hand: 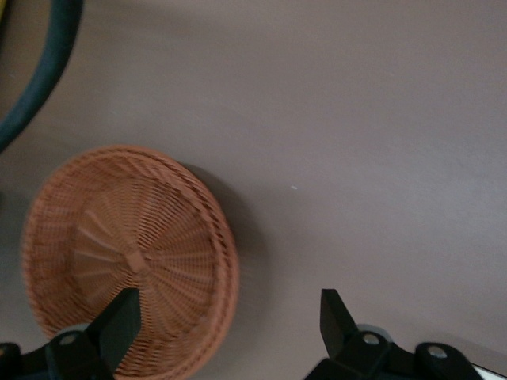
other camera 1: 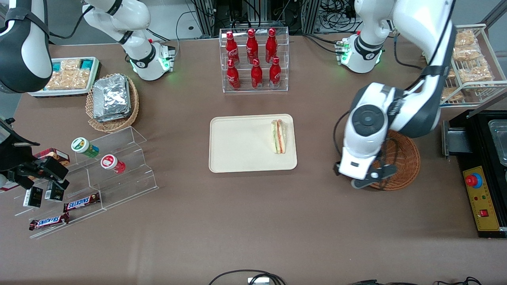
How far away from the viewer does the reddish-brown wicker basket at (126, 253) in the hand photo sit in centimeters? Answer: 40.5
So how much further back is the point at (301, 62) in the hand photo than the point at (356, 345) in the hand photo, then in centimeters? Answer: 26.0
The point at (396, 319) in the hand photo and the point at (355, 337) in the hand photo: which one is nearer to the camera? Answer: point at (355, 337) in the hand photo
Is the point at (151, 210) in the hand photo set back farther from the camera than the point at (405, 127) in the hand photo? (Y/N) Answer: Y
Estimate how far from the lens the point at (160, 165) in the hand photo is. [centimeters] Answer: 34.3
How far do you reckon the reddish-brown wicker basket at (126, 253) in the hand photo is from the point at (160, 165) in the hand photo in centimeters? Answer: 14.2
